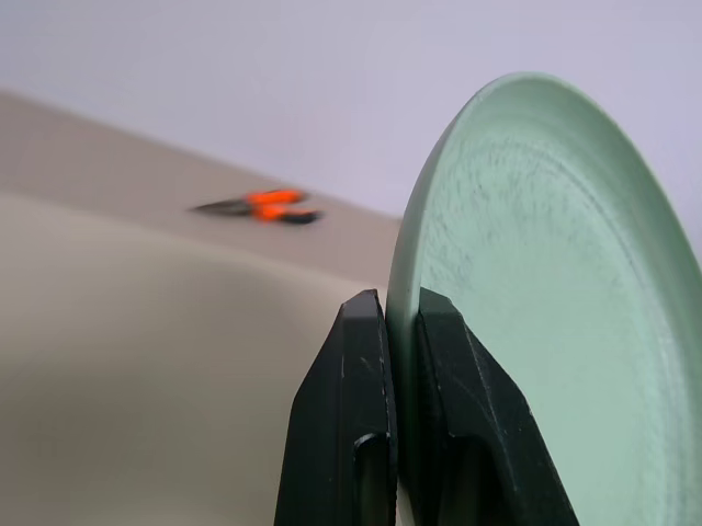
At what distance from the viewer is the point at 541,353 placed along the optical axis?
147mm

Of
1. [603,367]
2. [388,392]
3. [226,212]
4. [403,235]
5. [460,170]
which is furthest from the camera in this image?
[226,212]

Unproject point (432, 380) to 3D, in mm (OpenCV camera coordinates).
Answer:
(13, 18, 67)

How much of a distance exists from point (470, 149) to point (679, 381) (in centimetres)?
15.1

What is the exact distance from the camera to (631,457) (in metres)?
0.170

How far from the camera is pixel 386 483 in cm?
6.1

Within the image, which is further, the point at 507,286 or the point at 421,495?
the point at 507,286

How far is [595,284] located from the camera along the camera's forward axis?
18.1cm

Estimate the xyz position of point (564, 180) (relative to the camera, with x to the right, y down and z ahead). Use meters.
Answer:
(0.087, -0.035, 0.176)

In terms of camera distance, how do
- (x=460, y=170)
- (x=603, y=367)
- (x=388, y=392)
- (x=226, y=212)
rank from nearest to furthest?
1. (x=388, y=392)
2. (x=460, y=170)
3. (x=603, y=367)
4. (x=226, y=212)

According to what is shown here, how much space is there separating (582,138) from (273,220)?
0.363 metres

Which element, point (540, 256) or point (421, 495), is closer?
point (421, 495)

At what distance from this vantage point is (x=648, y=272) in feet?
0.650

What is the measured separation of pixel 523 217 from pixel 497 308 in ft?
0.130

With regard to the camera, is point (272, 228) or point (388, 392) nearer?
point (388, 392)

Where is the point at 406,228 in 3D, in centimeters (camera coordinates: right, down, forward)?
(1.2, -0.8, 9.2)

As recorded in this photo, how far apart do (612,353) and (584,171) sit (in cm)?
7.8

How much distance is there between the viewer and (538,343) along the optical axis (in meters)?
0.147

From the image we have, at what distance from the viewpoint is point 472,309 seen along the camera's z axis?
129 millimetres

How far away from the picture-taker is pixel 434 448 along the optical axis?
0.063 meters

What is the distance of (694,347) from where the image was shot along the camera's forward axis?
0.626 feet

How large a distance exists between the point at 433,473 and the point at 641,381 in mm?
169

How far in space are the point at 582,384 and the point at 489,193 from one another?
0.082m
